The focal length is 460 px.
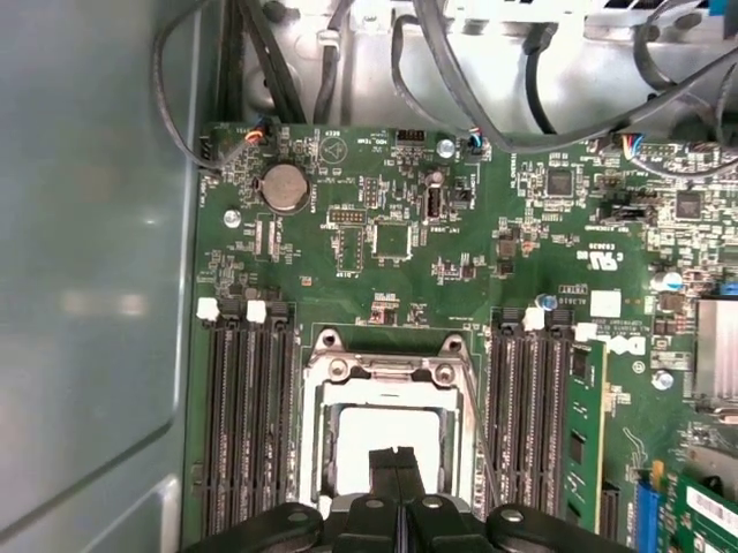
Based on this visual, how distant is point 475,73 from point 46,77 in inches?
6.87

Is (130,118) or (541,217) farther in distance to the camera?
(541,217)

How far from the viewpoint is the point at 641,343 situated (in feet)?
0.662

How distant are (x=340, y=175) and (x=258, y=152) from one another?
39mm

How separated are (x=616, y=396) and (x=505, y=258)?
0.079 meters

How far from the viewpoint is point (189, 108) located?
198 mm

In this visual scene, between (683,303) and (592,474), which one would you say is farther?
(683,303)

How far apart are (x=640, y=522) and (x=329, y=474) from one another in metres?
0.137

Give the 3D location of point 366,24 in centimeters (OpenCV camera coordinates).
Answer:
(0.0, -12.3, 21.8)

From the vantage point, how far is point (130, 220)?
15.8 cm

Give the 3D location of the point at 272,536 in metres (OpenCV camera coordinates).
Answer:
(-0.020, 0.053, 0.094)

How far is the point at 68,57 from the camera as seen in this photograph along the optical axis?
0.123m

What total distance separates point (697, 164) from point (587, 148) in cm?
5.0

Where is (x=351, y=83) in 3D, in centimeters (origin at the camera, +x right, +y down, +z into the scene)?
(-0.8, -9.6, 22.1)

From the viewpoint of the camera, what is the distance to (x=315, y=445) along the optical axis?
201 millimetres

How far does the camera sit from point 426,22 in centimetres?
13.9

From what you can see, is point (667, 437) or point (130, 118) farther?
point (667, 437)

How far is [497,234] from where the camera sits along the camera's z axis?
20.4 centimetres

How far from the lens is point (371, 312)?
8.04 inches

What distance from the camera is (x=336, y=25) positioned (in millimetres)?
217
